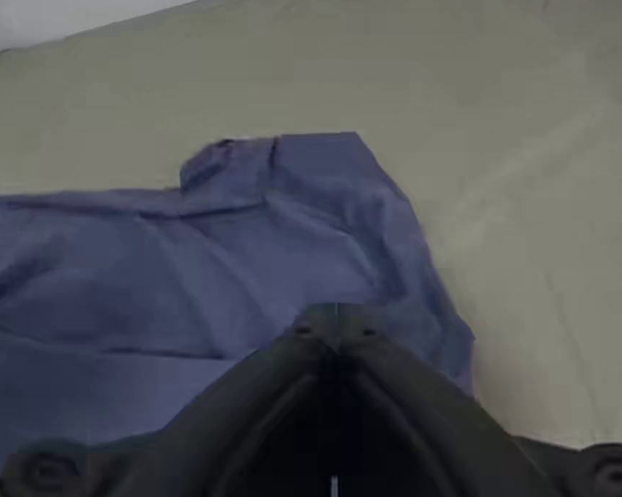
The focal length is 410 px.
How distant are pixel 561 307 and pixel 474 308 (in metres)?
0.062

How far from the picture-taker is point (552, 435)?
0.206 m

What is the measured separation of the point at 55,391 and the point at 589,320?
15.06 inches

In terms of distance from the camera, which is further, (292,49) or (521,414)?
(292,49)

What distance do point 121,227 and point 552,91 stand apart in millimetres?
472

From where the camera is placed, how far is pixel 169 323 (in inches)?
11.76

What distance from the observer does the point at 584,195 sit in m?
0.299

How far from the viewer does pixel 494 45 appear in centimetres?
46.9

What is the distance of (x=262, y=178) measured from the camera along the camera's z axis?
356 mm

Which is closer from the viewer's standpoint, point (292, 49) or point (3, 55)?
point (292, 49)

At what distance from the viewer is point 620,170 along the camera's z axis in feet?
0.992

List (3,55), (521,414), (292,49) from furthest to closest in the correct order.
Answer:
(3,55) → (292,49) → (521,414)

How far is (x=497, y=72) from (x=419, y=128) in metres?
0.147

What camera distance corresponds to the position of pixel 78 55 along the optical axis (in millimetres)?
776

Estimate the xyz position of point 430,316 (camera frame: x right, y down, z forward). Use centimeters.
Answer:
(7.1, 4.4, 24.5)

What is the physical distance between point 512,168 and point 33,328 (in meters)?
0.442

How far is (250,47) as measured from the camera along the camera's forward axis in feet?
1.975

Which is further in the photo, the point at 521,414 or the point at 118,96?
the point at 118,96

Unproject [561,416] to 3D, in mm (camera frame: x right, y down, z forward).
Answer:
(145, 112, 212)

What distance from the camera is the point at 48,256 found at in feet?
1.145

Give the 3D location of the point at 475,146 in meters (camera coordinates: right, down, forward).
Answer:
(0.158, -0.092, 0.362)

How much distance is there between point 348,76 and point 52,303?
16.61 inches

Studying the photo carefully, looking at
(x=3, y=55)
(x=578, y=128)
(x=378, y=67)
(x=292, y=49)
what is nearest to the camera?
(x=578, y=128)
